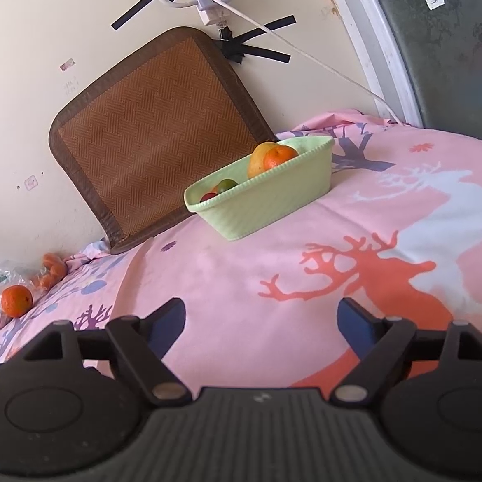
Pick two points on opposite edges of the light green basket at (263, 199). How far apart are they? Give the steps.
Actual size ≈ 14.8 cm
Opposite edges: (203, 217), (330, 153)
Apparent size = √((330 - 203)² + (217 - 153)²) = 142 px
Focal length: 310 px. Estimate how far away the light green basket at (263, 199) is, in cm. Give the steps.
Depth = focal length · actual size / apparent size = 310 · 14.8 / 142 = 32.3 cm
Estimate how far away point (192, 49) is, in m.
0.50
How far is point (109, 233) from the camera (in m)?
0.59
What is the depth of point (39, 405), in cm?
4.1
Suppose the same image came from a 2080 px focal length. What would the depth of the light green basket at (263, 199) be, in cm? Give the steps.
Depth = focal length · actual size / apparent size = 2080 · 14.8 / 142 = 216.8 cm
